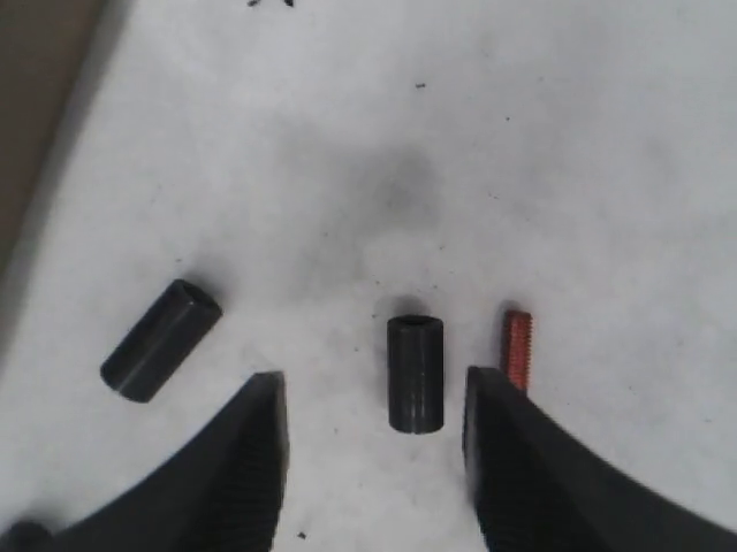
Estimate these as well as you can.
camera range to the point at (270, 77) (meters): 0.182
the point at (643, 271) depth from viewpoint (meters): 0.203
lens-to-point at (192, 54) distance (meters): 0.179
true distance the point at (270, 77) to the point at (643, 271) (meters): 0.145
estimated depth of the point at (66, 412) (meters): 0.183
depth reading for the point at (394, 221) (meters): 0.191
